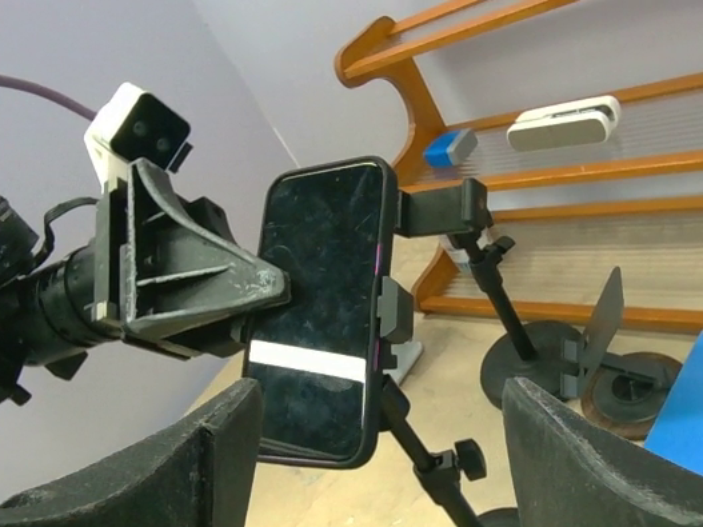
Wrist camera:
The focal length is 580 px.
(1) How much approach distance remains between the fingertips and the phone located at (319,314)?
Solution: Around 9.3 centimeters to go.
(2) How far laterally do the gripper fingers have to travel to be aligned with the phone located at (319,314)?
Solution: Looks like 3.0 centimeters left.
